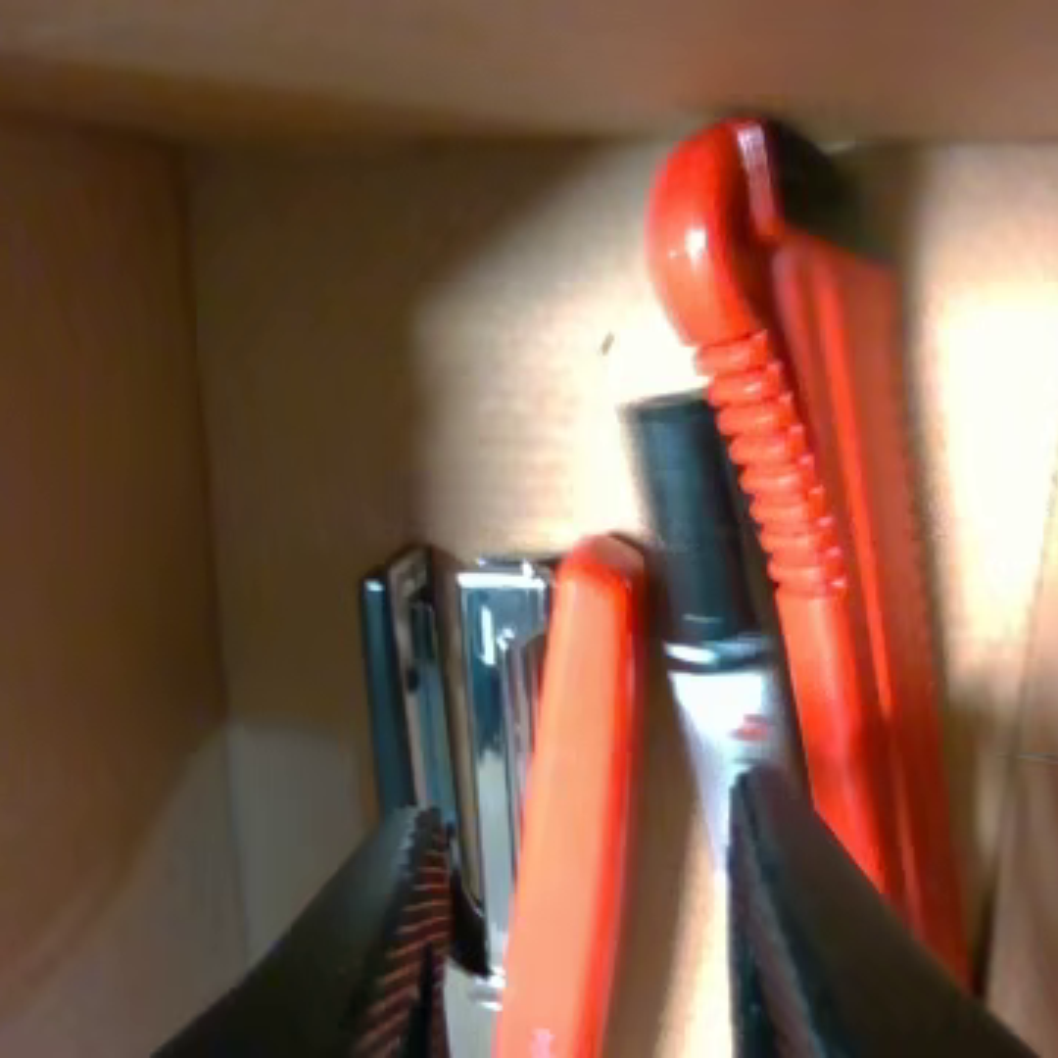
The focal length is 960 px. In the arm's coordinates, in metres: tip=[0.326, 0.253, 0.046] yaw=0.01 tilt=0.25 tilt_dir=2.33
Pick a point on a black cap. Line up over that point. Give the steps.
Black cap: pixel (686, 480)
Spot straight below the gripper: (609, 718)
Error right in the picture ≈ 0.009 m
Error up in the picture ≈ 0.032 m
Picture right, in the arm's axes = (cos(yaw), sin(yaw)) = (cos(0.01), sin(0.01)) = (1.000, 0.010)
Picture up, in the arm's axes = (-sin(yaw), cos(yaw)) = (-0.010, 1.000)
Move = error right × picture right + error up × picture up = 0.009 × (1.000, 0.010) + 0.032 × (-0.010, 1.000) = (0.009, 0.032) m
Target = tip + move = (0.326, 0.253) + (0.009, 0.032) = (0.335, 0.285) m
Distance to move = √(0.009² + 0.032²) = 0.033 m
Lined up to begin with (within 0.02 m)? 0.033 ≥ 0.02, so no
